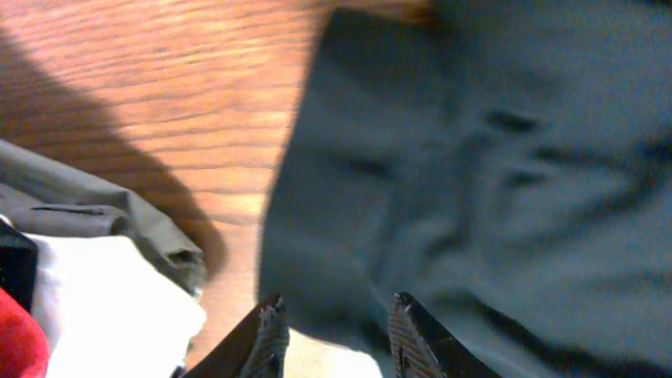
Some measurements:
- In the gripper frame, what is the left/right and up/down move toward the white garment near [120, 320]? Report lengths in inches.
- To line the gripper up with the white garment near [120, 320] in its own frame, it should move 4.2 in left and 2.3 in down.
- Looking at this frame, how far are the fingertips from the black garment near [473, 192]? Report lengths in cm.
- Estimated at 12.8 cm.
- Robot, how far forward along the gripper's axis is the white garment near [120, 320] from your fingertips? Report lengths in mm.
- 48 mm along the approach axis.
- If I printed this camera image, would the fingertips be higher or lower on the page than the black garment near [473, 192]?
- In the camera image, the fingertips appear lower than the black garment near [473, 192].
